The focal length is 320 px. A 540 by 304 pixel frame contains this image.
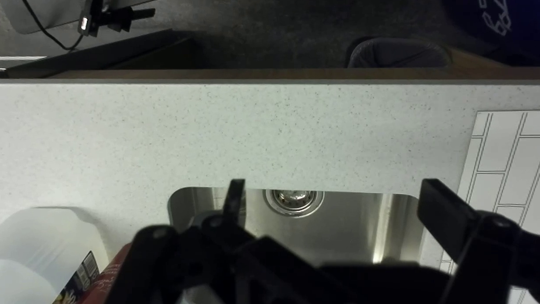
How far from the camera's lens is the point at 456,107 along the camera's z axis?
0.384 meters

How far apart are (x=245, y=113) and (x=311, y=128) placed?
0.087m

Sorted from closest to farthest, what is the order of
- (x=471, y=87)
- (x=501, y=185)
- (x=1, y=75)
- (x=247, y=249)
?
(x=247, y=249) < (x=471, y=87) < (x=501, y=185) < (x=1, y=75)

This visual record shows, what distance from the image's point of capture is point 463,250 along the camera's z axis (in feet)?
0.309

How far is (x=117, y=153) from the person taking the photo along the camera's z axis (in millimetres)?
458

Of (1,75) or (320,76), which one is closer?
(320,76)

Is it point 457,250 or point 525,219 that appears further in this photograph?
point 525,219

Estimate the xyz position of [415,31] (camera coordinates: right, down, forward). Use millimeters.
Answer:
(508, -419, 1130)

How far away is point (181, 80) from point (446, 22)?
104.8 centimetres

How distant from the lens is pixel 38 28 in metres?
0.514

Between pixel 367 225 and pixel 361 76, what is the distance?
0.348 m

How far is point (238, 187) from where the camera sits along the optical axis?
14.5 cm

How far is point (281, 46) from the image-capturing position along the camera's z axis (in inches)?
46.88

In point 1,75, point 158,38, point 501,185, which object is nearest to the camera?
point 501,185

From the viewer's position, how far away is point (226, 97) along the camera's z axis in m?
0.407

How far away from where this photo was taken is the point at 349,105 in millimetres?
396

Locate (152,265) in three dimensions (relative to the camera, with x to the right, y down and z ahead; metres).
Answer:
(-0.034, 0.033, 0.093)

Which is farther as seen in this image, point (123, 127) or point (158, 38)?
point (158, 38)

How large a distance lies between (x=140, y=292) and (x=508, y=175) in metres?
0.470

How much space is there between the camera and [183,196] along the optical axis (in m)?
0.572

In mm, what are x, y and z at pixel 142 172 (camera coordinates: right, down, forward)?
(-186, 30, 469)

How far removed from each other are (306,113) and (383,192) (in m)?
0.155

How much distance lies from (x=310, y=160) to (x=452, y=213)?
11.99 inches
